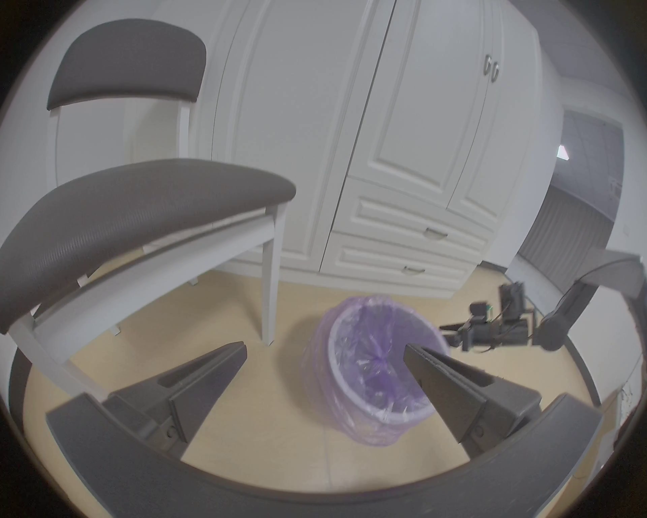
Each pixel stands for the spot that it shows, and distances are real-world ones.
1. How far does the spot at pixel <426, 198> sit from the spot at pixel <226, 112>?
Around 66.6 cm, point to point.
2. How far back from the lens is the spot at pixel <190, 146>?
About 38.1 cm.
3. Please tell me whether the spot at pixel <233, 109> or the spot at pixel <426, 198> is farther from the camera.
I'd go with the spot at pixel <426, 198>.
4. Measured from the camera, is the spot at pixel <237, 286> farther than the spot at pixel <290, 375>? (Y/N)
Y
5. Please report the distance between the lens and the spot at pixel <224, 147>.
The camera is 40.1 cm from the spot at pixel <224, 147>.
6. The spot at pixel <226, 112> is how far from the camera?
Close to 34.6 cm.
